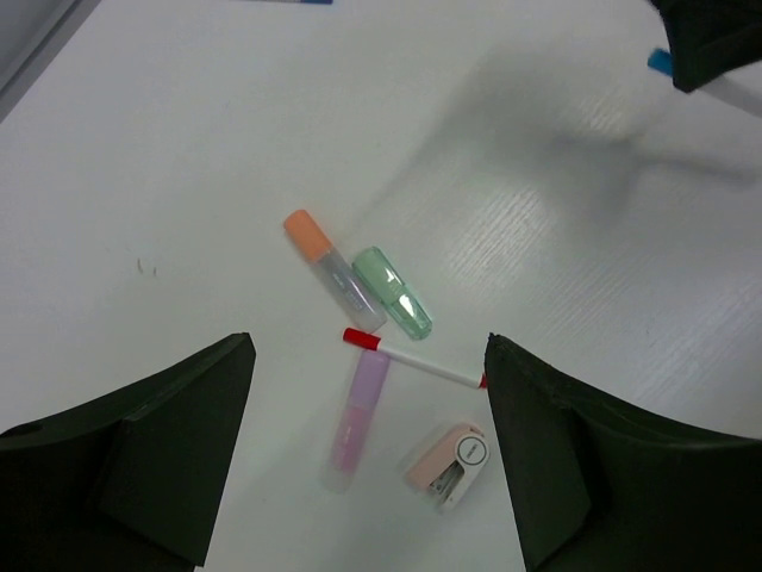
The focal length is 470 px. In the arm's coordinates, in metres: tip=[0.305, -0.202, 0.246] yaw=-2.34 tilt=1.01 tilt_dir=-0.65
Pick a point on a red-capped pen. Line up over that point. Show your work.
Red-capped pen: at (412, 356)
Where the gripper would land: (428, 345)
Offset right in the picture ≈ -0.014 m
Offset up in the picture ≈ -0.009 m
Picture right, in the arm's axes = (cos(yaw), sin(yaw)) = (cos(-2.34), sin(-2.34)) = (-0.696, -0.718)
Picture up, in the arm's axes = (-sin(yaw), cos(yaw)) = (0.718, -0.696)
Move = offset right × picture right + offset up × picture up = -0.014 × (-0.696, -0.718) + (-0.009) × (0.718, -0.696) = (0.003, 0.016) m
New position = tip + move = (0.305, -0.202) + (0.003, 0.016) = (0.308, -0.186) m
Distance to move = √(0.003² + 0.016²) = 0.016 m
Lined up already (within 0.02 m)? 0.016 < 0.02, so yes
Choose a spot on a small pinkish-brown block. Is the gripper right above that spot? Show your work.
Small pinkish-brown block: at (451, 462)
Where the gripper would land: (428, 345)
Offset right in the picture ≈ 0.017 m
Offset up in the picture ≈ -0.088 m
Picture right, in the arm's axes = (cos(yaw), sin(yaw)) = (cos(-2.34), sin(-2.34)) = (-0.696, -0.718)
Picture up, in the arm's axes = (-sin(yaw), cos(yaw)) = (0.718, -0.696)
Move = offset right × picture right + offset up × picture up = 0.017 × (-0.696, -0.718) + (-0.088) × (0.718, -0.696) = (-0.075, 0.049) m
New position = tip + move = (0.305, -0.202) + (-0.075, 0.049) = (0.230, -0.153) m
Distance to move = √((-0.075)² + 0.049²) = 0.090 m
Lined up (within 0.02 m)? 0.090 ≥ 0.02, so no
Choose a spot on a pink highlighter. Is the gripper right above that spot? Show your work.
Pink highlighter: at (356, 412)
Where the gripper would land: (428, 345)
Offset right in the picture ≈ -0.061 m
Offset up in the picture ≈ -0.055 m
Picture right, in the arm's axes = (cos(yaw), sin(yaw)) = (cos(-2.34), sin(-2.34)) = (-0.696, -0.718)
Picture up, in the arm's axes = (-sin(yaw), cos(yaw)) = (0.718, -0.696)
Move = offset right × picture right + offset up × picture up = -0.061 × (-0.696, -0.718) + (-0.055) × (0.718, -0.696) = (0.003, 0.082) m
New position = tip + move = (0.305, -0.202) + (0.003, 0.082) = (0.308, -0.120) m
Distance to move = √(0.003² + 0.082²) = 0.082 m
Lined up (within 0.02 m)? 0.082 ≥ 0.02, so no
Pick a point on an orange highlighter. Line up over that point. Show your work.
Orange highlighter: at (320, 250)
Where the gripper would land: (428, 345)
Offset right in the picture ≈ -0.086 m
Offset up in the picture ≈ 0.077 m
Picture right, in the arm's axes = (cos(yaw), sin(yaw)) = (cos(-2.34), sin(-2.34)) = (-0.696, -0.718)
Picture up, in the arm's axes = (-sin(yaw), cos(yaw)) = (0.718, -0.696)
Move = offset right × picture right + offset up × picture up = -0.086 × (-0.696, -0.718) + 0.077 × (0.718, -0.696) = (0.115, 0.008) m
New position = tip + move = (0.305, -0.202) + (0.115, 0.008) = (0.420, -0.194) m
Distance to move = √(0.115² + 0.008²) = 0.115 m
Lined up already (within 0.02 m)? 0.115 ≥ 0.02, so no
